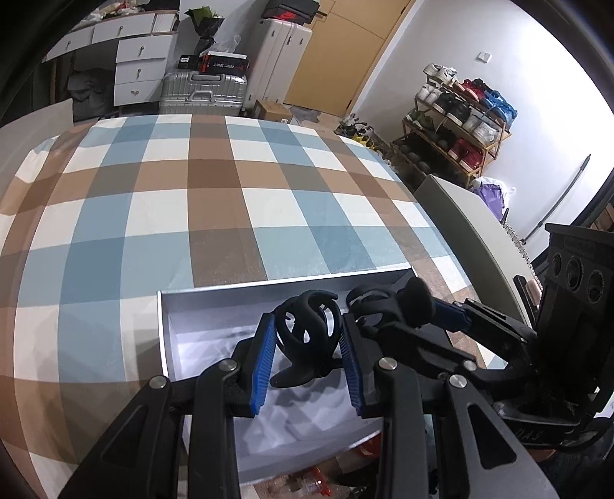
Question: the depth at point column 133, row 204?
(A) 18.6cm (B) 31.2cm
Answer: (A)

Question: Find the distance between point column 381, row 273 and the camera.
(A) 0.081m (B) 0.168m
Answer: (B)

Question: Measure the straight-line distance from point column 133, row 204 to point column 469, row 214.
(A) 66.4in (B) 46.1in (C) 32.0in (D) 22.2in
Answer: (D)

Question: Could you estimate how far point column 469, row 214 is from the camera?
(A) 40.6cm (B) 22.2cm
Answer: (A)

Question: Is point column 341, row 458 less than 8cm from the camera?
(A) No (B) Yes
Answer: (A)

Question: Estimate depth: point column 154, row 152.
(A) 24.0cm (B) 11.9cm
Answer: (A)

